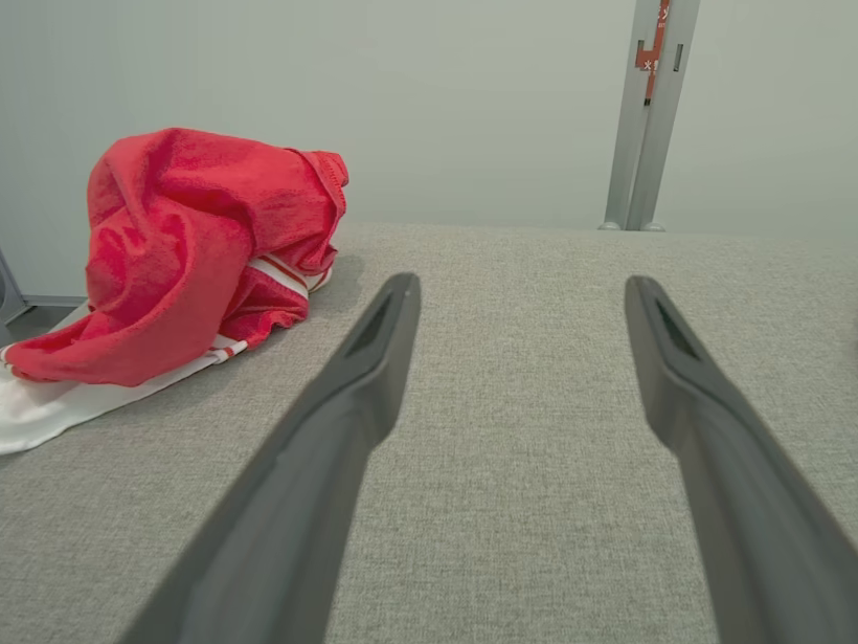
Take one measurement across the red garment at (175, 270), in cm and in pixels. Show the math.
Actual size: about 13.2 cm
Opposite edges: (159, 374), (198, 132)
Size in the image = sqrt((198 - 159)^2 + (374 - 132)^2) = 245 px
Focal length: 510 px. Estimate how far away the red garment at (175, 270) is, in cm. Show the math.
Depth = focal length * actual size / size in the image = 510 * 13.2 / 245 = 27.5 cm
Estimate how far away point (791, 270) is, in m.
0.41
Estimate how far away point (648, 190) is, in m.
0.76
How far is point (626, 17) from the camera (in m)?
0.64
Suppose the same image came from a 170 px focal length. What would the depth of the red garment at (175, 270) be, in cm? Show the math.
Depth = focal length * actual size / size in the image = 170 * 13.2 / 245 = 9.2 cm
